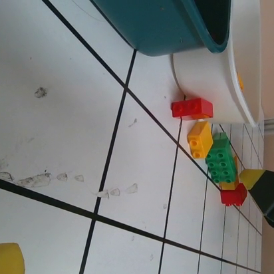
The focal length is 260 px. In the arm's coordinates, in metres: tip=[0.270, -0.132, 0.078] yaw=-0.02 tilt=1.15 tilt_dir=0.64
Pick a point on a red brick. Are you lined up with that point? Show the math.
Red brick: at (192, 108)
Going straight down, the gripper lands at: (28, 239)
Offset right in the image: about 0.154 m
Offset up in the image: about 0.108 m
Image right, in the arm's axes = (cos(yaw), sin(yaw)) = (cos(-0.02), sin(-0.02)) = (1.000, -0.020)
Image up, in the arm's axes = (-sin(yaw), cos(yaw)) = (0.020, 1.000)
Move = offset right * image right + offset up * image up = 0.154 * (1.000, -0.020) + 0.108 * (0.020, 1.000) = (0.156, 0.105) m
Target = tip + move = (0.270, -0.132) + (0.156, 0.105) = (0.426, -0.027) m
Distance to move = sqrt(0.156^2 + 0.105^2) = 0.188 m
Lined up (within 0.02 m)? 0.188 >= 0.02, so no
